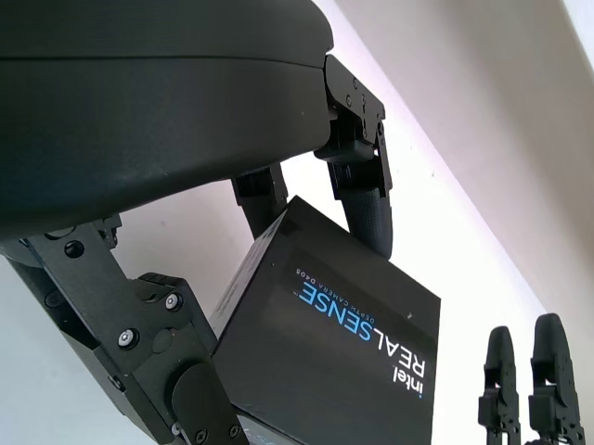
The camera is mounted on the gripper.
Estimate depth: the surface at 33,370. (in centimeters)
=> 16.2 cm
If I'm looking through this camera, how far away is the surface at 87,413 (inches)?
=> 6.7 in
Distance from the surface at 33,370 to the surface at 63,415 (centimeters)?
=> 2.5 cm
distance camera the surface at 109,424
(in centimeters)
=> 17.6 cm
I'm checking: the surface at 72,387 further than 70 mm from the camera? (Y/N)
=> Y
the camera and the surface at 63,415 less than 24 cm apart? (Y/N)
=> Y
